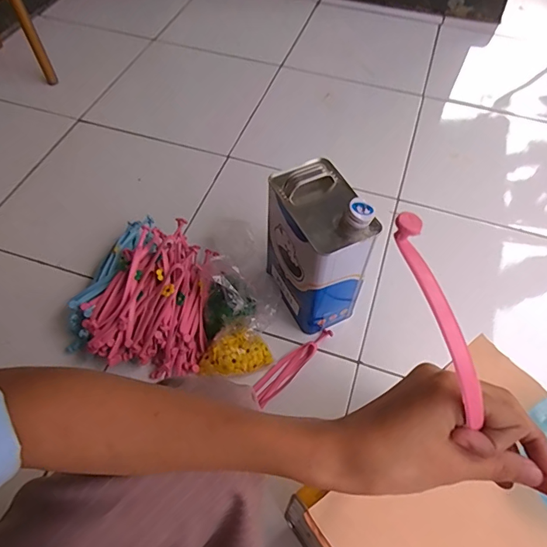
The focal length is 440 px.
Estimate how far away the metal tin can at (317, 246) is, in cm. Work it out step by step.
Endpoints: (317, 158), (317, 332)
Actual span ~ 28.7 cm
Apparent span = 332 - 158 = 174 px
Depth = focal length * actual span / apparent span = 440 * 28.7 / 174 = 72.6 cm
